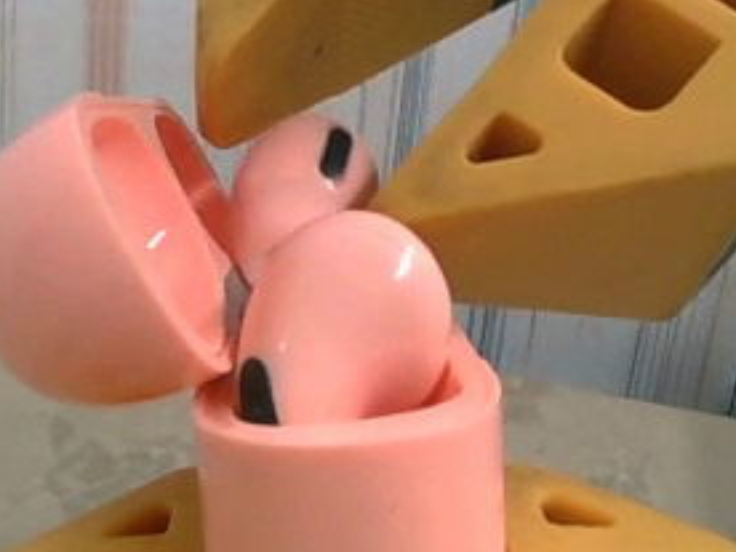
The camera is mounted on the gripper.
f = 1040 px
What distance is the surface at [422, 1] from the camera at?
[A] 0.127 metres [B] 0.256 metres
A
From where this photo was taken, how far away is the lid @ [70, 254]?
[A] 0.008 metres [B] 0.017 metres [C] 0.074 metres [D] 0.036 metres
C
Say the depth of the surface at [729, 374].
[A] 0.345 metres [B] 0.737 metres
B
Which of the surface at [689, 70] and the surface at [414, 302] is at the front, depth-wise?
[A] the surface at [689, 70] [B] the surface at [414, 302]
B
